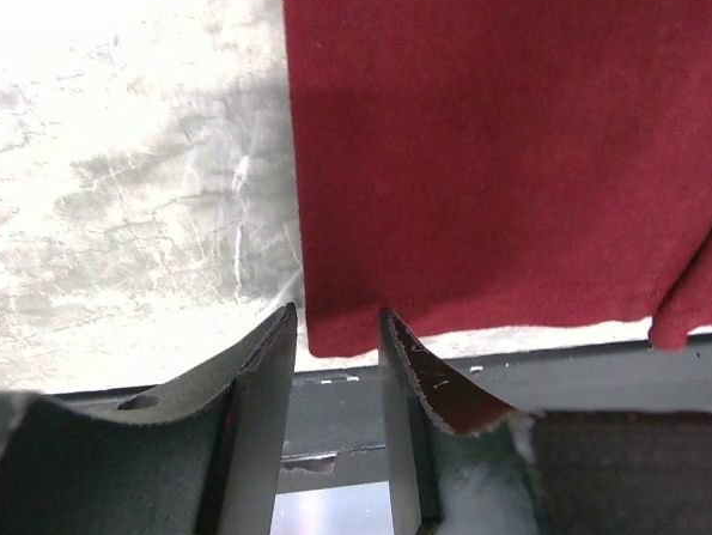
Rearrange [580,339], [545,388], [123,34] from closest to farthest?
[123,34]
[580,339]
[545,388]

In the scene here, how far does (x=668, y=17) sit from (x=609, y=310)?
0.344 ft

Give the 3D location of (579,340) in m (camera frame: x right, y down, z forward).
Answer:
(0.093, 0.030, 0.194)

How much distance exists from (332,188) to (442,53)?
41 mm

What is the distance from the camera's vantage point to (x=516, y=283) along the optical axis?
6.11 inches

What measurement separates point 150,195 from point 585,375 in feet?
0.642

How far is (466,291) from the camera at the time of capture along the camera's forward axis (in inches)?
6.09

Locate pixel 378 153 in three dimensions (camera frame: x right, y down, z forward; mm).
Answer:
(6, -28, 114)

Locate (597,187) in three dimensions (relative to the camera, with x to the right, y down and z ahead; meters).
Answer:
(0.067, -0.022, 0.129)

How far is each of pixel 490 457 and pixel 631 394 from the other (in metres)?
0.234

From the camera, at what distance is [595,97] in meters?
0.109

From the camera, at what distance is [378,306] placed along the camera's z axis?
0.156m

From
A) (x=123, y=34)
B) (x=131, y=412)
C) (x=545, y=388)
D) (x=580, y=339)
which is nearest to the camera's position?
(x=131, y=412)

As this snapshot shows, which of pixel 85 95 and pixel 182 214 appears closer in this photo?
pixel 85 95

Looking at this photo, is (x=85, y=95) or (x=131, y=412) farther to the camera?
(x=85, y=95)

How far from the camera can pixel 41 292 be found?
14.0cm

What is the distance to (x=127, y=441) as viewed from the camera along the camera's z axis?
0.044 meters

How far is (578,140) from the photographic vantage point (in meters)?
0.118

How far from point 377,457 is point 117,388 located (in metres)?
0.135

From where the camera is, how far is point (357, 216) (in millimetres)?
128

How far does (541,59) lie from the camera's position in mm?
101

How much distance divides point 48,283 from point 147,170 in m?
0.055

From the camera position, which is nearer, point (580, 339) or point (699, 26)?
point (699, 26)
